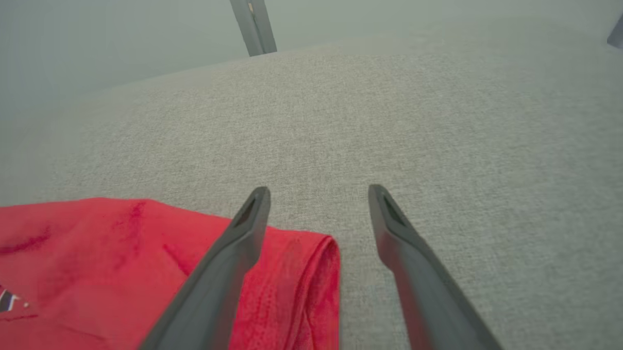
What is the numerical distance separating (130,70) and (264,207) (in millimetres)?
787

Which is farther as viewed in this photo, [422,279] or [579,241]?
[579,241]

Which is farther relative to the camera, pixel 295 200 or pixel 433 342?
pixel 295 200

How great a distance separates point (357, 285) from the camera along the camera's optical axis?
0.427 ft

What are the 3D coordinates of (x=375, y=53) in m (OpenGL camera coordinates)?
(0.074, 0.139, -0.288)

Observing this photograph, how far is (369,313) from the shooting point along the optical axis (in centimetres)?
12.2

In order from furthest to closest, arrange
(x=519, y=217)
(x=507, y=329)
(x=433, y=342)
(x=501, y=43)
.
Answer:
1. (x=501, y=43)
2. (x=519, y=217)
3. (x=507, y=329)
4. (x=433, y=342)

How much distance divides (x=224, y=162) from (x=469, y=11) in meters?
0.712

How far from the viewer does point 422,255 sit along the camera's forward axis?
0.073 m

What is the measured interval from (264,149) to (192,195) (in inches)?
2.46

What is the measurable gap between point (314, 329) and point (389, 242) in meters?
0.062

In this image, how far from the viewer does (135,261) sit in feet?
0.473

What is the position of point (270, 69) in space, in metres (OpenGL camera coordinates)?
(-0.049, 0.127, -0.304)

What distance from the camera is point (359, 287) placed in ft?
0.424

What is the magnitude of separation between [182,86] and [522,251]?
36.2 centimetres

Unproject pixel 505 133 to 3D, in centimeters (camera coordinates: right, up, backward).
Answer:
(13.8, 3.0, -17.9)

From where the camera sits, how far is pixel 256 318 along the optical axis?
4.42 inches

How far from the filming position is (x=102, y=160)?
0.229 metres

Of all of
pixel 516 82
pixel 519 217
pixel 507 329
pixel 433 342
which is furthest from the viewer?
pixel 516 82

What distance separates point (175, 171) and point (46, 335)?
0.122m

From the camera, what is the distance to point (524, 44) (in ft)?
0.863

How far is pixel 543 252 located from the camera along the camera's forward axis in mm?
127

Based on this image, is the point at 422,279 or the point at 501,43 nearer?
the point at 422,279
